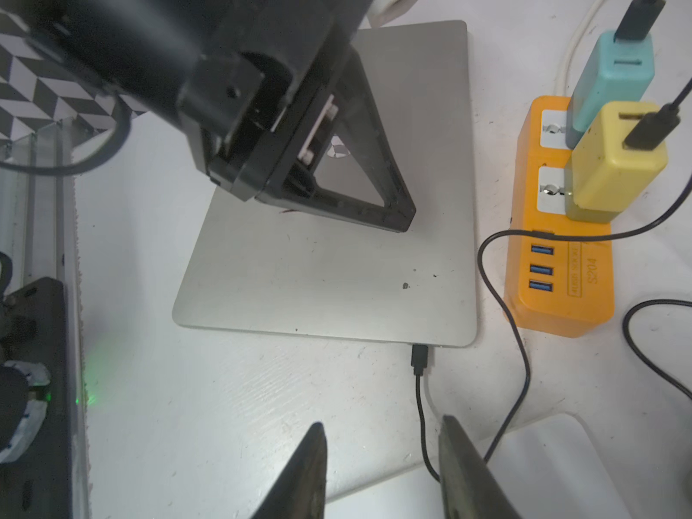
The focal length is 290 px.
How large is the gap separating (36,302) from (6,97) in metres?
0.26

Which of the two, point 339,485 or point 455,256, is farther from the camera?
point 455,256

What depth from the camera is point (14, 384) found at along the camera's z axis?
194 millimetres

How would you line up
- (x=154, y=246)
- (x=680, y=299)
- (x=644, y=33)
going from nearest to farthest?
1. (x=644, y=33)
2. (x=680, y=299)
3. (x=154, y=246)

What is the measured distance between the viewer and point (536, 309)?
6.15 inches

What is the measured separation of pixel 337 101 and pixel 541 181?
14.5cm

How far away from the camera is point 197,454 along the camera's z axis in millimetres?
184

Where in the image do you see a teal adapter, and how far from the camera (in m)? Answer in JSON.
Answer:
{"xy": [611, 76], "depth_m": 0.151}

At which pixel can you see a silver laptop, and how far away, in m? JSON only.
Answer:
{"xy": [333, 278], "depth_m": 0.210}

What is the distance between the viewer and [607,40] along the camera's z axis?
16.0 centimetres

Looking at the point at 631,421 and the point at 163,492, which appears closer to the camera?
the point at 631,421

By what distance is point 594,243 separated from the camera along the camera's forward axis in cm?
16.5

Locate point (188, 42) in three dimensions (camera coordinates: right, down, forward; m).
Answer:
(-0.045, -0.058, 0.086)

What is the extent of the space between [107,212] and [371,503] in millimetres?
333

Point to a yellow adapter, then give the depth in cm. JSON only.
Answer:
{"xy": [615, 166], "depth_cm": 13.5}

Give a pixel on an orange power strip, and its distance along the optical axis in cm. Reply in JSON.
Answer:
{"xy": [567, 310], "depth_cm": 15.3}

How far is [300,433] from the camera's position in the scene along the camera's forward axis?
179mm

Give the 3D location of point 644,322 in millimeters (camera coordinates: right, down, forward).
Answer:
(182, 36, 171)

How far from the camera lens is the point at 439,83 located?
27.9 cm

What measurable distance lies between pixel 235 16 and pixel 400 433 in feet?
0.63

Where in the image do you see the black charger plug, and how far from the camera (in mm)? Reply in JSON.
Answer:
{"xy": [420, 357], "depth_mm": 179}

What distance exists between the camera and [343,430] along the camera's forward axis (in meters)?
0.17
